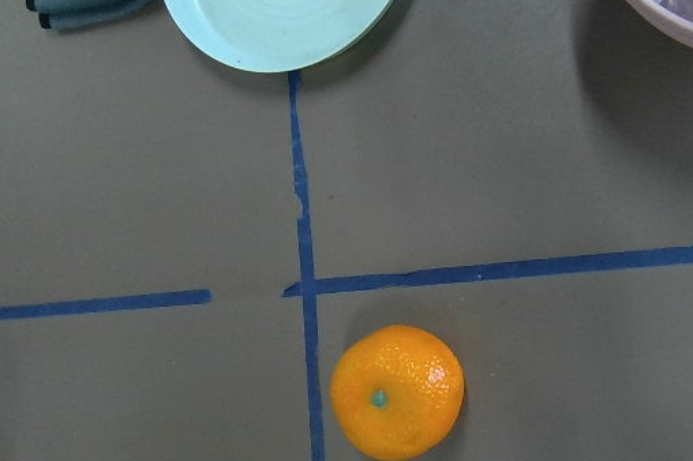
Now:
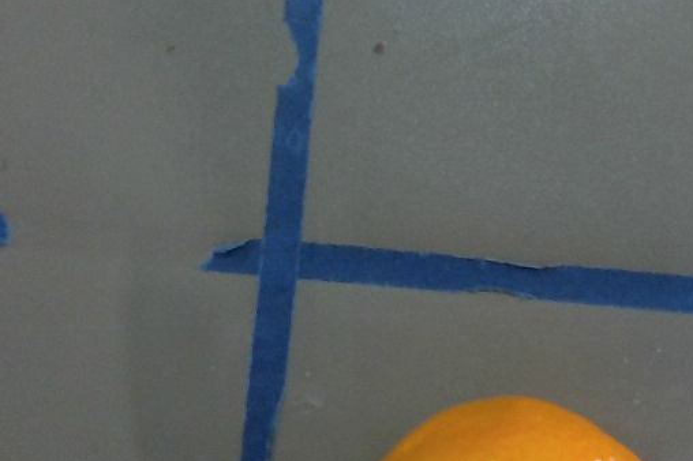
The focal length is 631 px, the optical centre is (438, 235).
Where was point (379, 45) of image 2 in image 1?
[331, 195]
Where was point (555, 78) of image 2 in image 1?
[401, 193]
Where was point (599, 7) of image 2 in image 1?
[413, 160]
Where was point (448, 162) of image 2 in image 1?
[365, 236]
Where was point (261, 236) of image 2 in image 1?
[300, 280]
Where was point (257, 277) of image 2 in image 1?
[301, 296]
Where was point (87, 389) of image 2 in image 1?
[247, 351]
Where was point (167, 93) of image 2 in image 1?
[257, 230]
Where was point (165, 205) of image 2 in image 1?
[264, 274]
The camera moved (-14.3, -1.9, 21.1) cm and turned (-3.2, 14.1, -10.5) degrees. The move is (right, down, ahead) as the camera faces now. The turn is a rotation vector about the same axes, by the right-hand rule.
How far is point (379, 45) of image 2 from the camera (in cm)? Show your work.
Match in image 1: (331, 195)
Lens distortion: small
Without the rotation = (331, 195) rotated by (3.2, -14.1, 10.5) degrees = (174, 120)
Disparity in x = 174 − 379 = -205 px
Pixels from centre = 174 − 438 = -264 px
Depth = (focal length × move right − pixels from centre × move ahead) ÷ disparity = (631 × (-14.3) − (-264) × 21.1) ÷ (-205) = (-9023.3 − (-5570.4)) ÷ (-205) = -3452.9 ÷ (-205) = 16.8 cm
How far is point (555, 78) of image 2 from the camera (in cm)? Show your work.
Match in image 1: (401, 193)
Lens distortion: small
Without the rotation = (401, 193) rotated by (3.2, -14.1, 10.5) degrees = (252, 134)
Disparity in x = 252 − 555 = -303 px
Pixels from centre = 252 − 438 = -186 px
Depth = (focal length × move right − pixels from centre × move ahead) ÷ disparity = (631 × (-14.3) − (-186) × 21.1) ÷ (-303) = (-9023.3 − (-3924.6)) ÷ (-303) = -5098.7 ÷ (-303) = 16.8 cm
